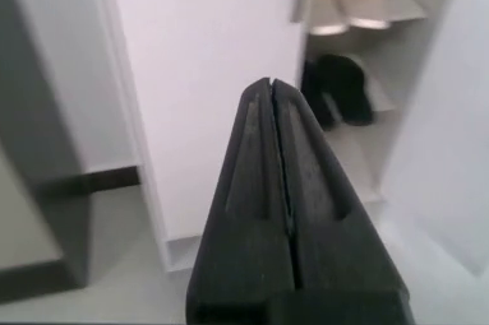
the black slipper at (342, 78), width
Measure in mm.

My estimate is 76 millimeters.

